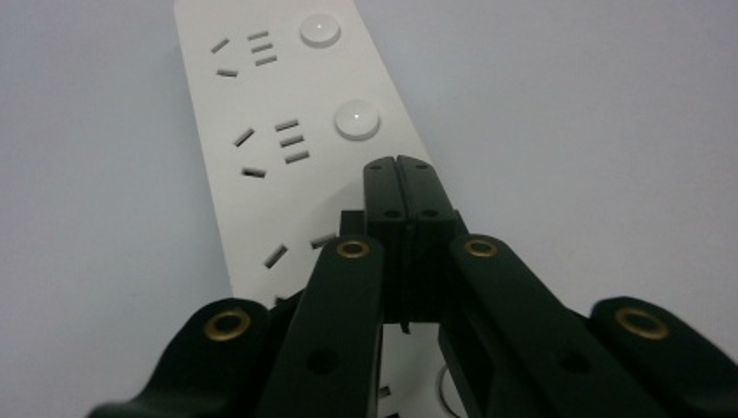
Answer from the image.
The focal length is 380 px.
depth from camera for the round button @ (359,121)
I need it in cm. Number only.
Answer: 12.3
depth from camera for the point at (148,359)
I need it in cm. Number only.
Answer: 12.6
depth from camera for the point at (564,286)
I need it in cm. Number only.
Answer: 13.2
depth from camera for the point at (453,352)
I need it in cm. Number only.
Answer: 7.8
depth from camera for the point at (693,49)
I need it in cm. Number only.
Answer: 17.1
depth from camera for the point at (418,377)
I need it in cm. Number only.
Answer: 8.5
